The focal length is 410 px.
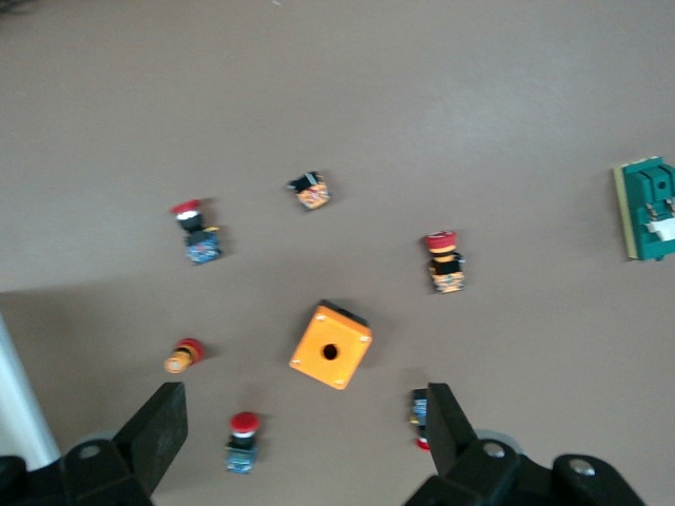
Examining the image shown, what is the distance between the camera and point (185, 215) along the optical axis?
506mm

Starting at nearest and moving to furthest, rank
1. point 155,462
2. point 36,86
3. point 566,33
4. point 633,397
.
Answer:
point 155,462 < point 566,33 < point 36,86 < point 633,397

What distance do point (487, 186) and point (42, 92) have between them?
1.892ft

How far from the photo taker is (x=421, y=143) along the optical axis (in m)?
0.510

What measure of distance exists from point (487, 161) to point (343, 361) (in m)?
0.306

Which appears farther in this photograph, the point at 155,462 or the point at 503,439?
the point at 503,439

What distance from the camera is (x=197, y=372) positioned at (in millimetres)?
575

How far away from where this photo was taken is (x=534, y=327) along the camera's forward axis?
548mm

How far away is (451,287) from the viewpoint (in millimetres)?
514

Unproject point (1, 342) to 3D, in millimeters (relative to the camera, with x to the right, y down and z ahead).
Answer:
(-470, 117, 562)

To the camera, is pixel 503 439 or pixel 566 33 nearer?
pixel 566 33

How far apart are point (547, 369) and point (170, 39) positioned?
65.2 centimetres

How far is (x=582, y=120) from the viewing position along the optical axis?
1.637ft

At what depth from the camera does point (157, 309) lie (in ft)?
1.839

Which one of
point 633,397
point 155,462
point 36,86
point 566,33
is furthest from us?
point 633,397

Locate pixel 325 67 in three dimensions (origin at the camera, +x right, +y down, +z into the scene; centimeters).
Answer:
(-1.9, -23.2, 49.8)

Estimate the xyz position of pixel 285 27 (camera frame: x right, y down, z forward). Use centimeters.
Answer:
(-6.7, -27.8, 49.1)

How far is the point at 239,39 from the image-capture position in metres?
0.495

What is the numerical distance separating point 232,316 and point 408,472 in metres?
0.342

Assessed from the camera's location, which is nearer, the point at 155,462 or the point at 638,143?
the point at 155,462

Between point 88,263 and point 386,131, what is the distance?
1.430 ft

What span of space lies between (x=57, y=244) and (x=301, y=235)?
33.2 centimetres

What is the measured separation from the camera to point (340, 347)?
0.494m
